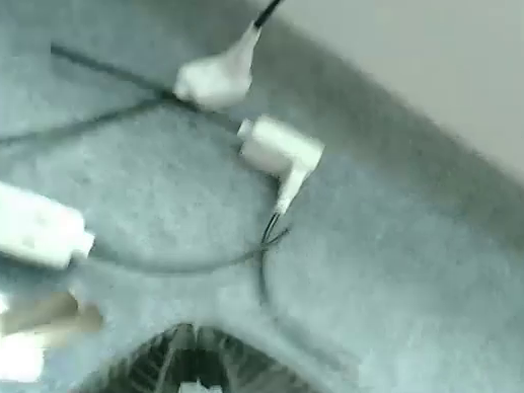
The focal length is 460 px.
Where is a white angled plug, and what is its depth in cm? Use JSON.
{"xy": [279, 150], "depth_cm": 29.1}
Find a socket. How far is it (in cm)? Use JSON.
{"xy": [23, 224], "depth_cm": 21.2}
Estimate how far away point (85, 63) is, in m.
0.278
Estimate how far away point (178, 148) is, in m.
0.278
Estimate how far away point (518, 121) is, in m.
0.393
